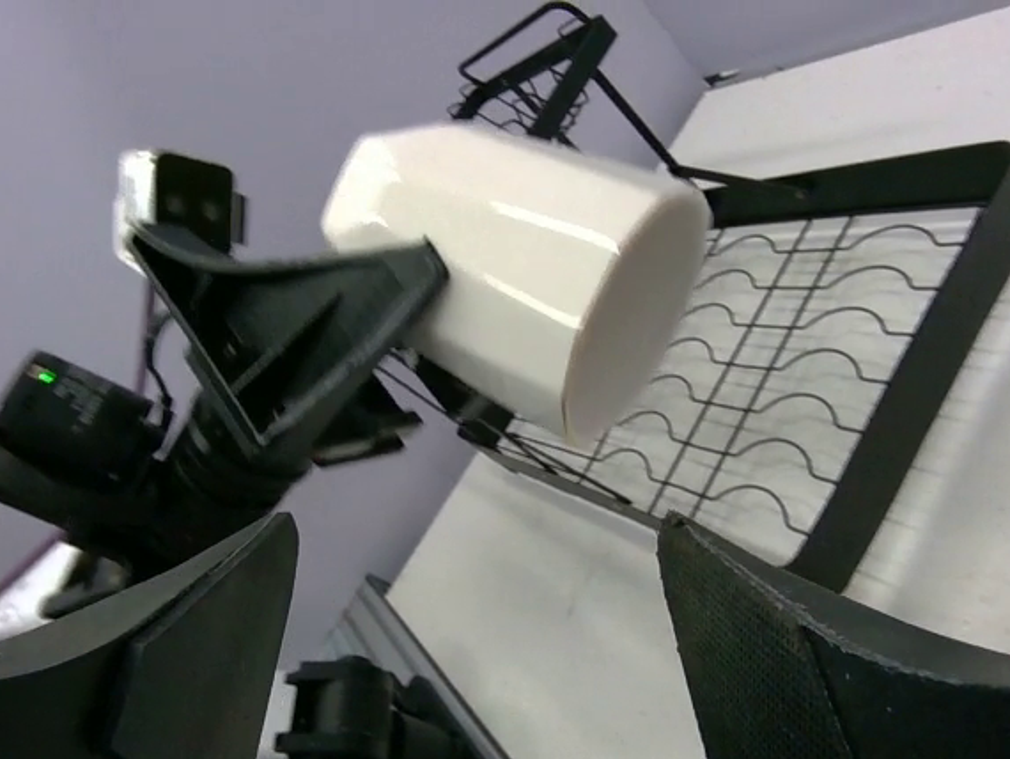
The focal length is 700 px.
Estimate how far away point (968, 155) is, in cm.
41.3
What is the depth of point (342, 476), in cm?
77.1
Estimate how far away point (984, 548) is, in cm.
35.8
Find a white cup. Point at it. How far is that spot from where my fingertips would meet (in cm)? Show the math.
Where the fingertips would meet: pixel (473, 520), depth: about 14.9 cm
White cup: pixel (569, 249), depth: about 18.2 cm
Forward = object depth - fingertip depth = 18.2 - 14.9 = 3.3 cm
Right of the fingertips: about 2.5 cm
Down from the fingertips: about -6.7 cm
Total distance = sqrt(forward^2 + right^2 + down^2) = sqrt(3.3^2 + 2.5^2 + (-6.7)^2) = 7.9 cm
